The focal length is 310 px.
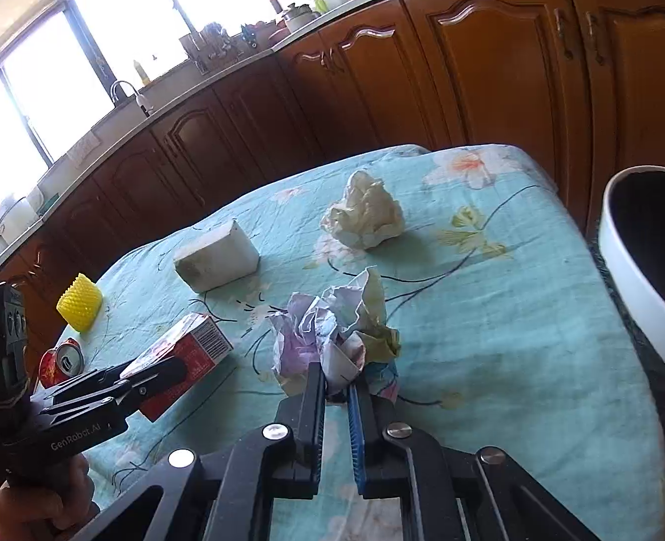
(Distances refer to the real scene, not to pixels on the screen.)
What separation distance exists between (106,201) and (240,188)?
0.68 metres

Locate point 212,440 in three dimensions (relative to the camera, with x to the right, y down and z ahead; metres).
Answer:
(-0.076, 0.106, 0.163)

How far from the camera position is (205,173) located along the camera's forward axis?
131.9cm

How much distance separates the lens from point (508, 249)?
175 mm

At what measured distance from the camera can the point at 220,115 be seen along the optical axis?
4.059 ft

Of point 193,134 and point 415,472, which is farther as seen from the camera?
point 193,134

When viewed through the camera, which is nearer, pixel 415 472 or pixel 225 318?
pixel 415 472

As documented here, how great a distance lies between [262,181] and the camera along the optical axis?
4.848 ft

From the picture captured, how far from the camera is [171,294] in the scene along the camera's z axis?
1.086ft

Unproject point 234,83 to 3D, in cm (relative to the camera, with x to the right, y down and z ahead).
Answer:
(-45.4, -88.1, 119.8)

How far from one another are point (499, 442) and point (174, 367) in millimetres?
182

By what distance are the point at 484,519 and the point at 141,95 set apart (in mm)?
1945

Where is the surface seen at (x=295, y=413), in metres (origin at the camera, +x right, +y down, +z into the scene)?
(-0.011, 0.042, 0.083)

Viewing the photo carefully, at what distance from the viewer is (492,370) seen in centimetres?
12.8

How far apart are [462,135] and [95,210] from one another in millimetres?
1517

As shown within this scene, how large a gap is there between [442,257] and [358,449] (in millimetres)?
155

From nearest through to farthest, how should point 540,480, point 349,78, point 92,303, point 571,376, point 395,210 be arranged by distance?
point 540,480 → point 571,376 → point 395,210 → point 92,303 → point 349,78

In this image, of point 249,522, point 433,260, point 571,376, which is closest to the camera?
point 249,522

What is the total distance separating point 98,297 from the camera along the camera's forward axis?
1.429 ft

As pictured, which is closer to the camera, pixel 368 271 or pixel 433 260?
pixel 368 271

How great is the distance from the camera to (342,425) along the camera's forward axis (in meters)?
0.14

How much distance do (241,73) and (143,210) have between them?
30.89 inches

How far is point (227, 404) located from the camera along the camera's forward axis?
180 millimetres
